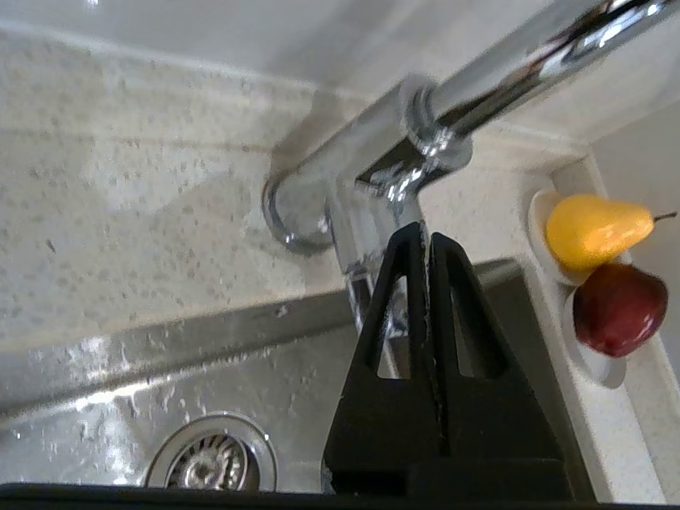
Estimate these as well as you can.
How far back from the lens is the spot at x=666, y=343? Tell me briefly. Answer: The spot at x=666, y=343 lies at roughly 18.3 in from the camera.
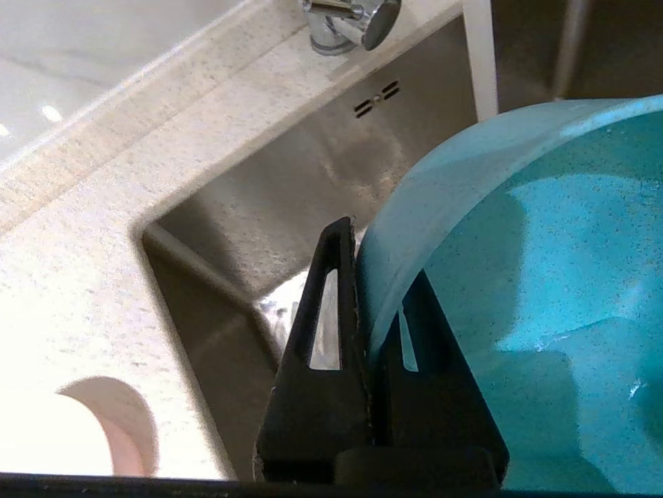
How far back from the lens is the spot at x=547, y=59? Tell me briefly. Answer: The spot at x=547, y=59 lies at roughly 20.1 in from the camera.
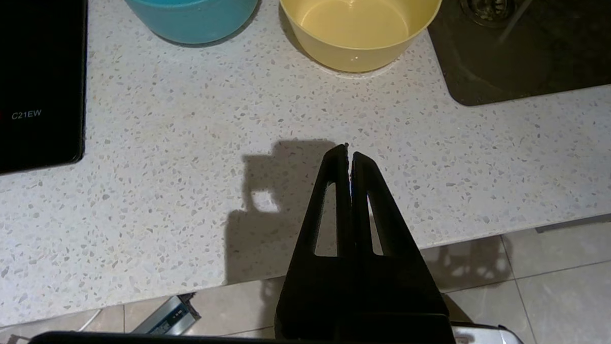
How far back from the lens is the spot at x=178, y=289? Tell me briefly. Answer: The spot at x=178, y=289 lies at roughly 9.2 in from the camera.
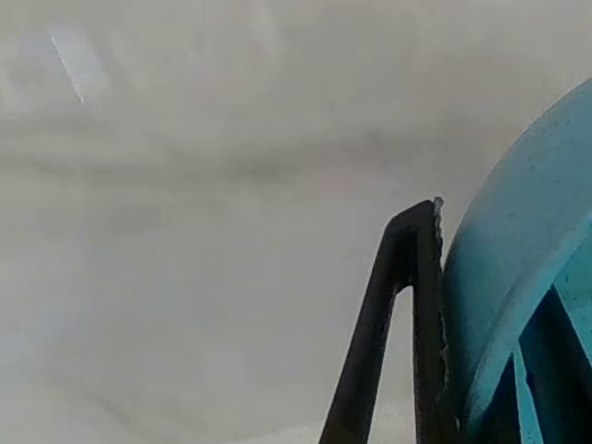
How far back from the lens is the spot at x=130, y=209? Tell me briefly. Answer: The spot at x=130, y=209 lies at roughly 16.2 in from the camera.
